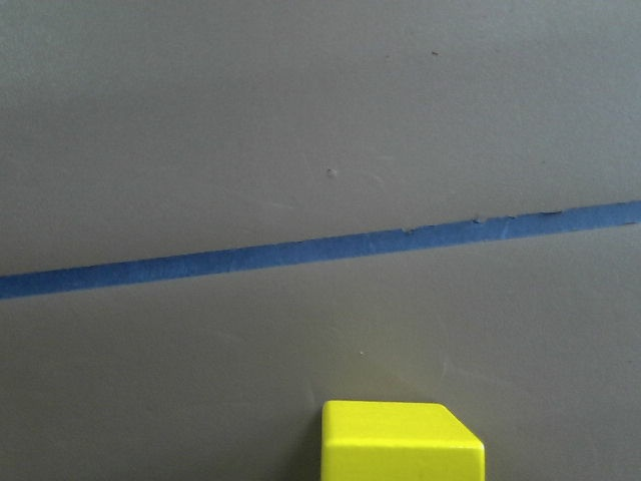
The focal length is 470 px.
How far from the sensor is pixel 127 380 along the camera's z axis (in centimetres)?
19.3

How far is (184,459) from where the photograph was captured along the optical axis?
0.190 meters

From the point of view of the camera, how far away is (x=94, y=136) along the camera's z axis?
0.670 feet

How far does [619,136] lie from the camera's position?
204 millimetres

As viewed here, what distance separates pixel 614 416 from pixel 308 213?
152 millimetres

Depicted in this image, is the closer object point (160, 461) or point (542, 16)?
point (160, 461)

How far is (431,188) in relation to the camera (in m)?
0.202

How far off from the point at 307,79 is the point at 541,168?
10.9 centimetres

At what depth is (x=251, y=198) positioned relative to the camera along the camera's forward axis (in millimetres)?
201

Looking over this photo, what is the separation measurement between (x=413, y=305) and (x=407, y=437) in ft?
0.196

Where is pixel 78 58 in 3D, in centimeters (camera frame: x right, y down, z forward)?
(-10.9, -8.3, 20.8)

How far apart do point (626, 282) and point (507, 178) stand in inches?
2.62

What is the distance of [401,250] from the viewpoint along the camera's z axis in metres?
0.199

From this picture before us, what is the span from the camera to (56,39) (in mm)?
209

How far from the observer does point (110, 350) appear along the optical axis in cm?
19.5

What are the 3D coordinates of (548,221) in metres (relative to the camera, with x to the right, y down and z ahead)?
(0.098, -0.009, 0.200)

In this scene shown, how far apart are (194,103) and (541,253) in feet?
0.537

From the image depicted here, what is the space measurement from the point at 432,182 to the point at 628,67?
104mm

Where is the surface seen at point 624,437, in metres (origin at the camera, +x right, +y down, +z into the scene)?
(0.125, 0.080, 0.191)
